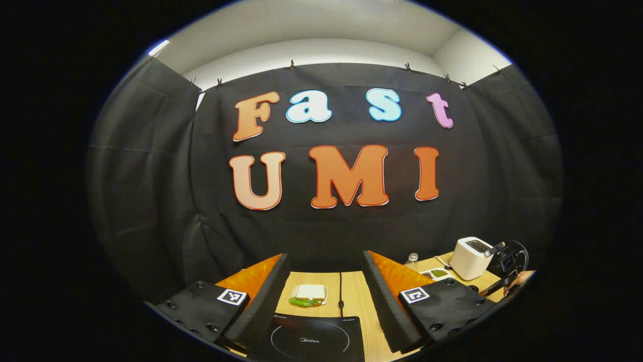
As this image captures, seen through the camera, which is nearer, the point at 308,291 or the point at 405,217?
the point at 308,291

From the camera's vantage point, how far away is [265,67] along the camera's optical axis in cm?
69.6

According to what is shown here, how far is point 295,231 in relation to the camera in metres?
0.692

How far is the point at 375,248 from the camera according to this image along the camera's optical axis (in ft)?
2.190

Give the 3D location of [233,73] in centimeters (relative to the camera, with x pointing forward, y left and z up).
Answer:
(70.7, 57.7, 79.9)

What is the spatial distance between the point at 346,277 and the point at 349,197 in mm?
411

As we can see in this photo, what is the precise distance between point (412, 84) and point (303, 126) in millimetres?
650

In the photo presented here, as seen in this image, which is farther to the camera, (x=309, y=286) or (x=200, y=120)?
(x=200, y=120)

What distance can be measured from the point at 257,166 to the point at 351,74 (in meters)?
0.687

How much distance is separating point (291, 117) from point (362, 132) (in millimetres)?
324

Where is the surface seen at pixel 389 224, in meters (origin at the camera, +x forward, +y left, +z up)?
(0.656, -0.305, -0.227)

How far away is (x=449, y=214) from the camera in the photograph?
0.621 metres

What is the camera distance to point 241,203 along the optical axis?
70.7 centimetres

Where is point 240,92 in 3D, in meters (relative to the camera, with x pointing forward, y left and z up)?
(0.675, 0.445, 0.547)

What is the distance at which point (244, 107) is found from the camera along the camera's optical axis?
677 millimetres

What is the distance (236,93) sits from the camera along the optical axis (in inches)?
26.60

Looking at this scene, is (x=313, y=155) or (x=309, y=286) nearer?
(x=309, y=286)

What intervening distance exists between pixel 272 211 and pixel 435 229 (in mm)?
817

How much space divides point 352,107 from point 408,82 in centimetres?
39.0

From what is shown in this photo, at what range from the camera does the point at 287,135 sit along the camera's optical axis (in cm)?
66.6

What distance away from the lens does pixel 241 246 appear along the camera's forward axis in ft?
2.418
